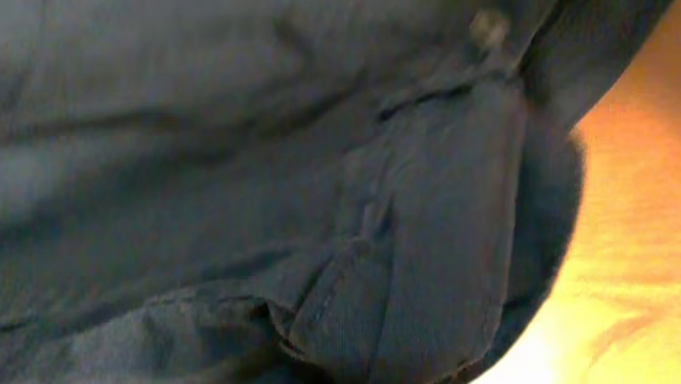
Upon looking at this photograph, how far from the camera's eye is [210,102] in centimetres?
25.4

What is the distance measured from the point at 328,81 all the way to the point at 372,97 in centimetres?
2.4

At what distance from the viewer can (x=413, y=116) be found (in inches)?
9.38

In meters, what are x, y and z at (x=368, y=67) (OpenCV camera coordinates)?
(0.015, -0.064, 0.247)

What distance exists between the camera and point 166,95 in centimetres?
25.5

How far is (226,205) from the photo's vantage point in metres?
0.26

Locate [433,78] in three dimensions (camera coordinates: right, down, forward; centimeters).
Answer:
(4.8, -5.8, 24.1)

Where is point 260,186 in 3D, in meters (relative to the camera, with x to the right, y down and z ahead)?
(-0.042, -0.003, 0.254)

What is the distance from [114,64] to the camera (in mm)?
257

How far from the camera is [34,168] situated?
26.4 centimetres

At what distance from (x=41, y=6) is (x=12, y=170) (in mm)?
89

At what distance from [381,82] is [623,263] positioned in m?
0.16

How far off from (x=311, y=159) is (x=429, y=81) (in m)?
0.07

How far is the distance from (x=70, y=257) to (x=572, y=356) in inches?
11.08

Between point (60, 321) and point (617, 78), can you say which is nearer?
point (617, 78)

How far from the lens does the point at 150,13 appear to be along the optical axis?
251mm

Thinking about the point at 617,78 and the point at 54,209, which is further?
the point at 54,209

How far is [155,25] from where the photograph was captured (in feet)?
0.83

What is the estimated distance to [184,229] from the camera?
259 mm

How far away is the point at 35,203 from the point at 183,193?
83 millimetres
